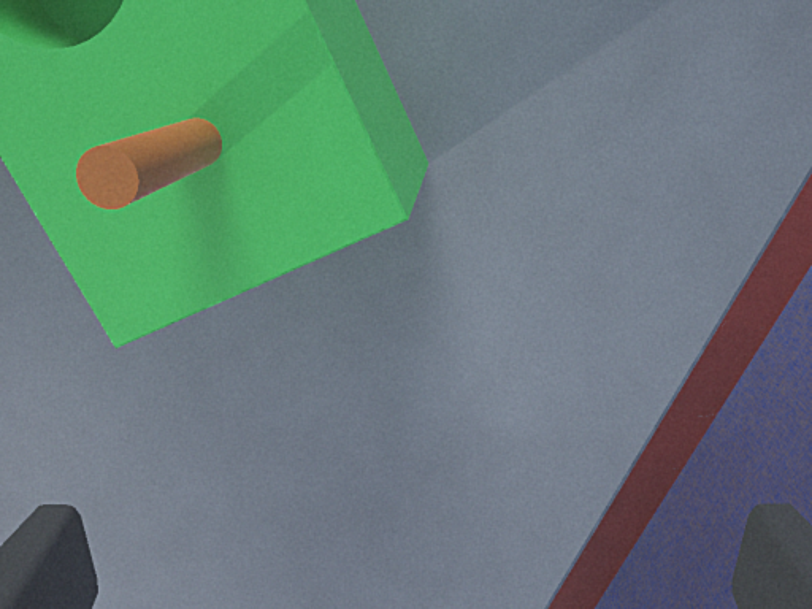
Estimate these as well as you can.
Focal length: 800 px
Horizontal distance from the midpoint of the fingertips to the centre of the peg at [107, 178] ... 6.9 cm
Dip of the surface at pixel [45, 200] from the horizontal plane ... 0°
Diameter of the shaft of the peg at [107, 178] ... 1.0 cm
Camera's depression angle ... 71°
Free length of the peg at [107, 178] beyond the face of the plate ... 4.3 cm
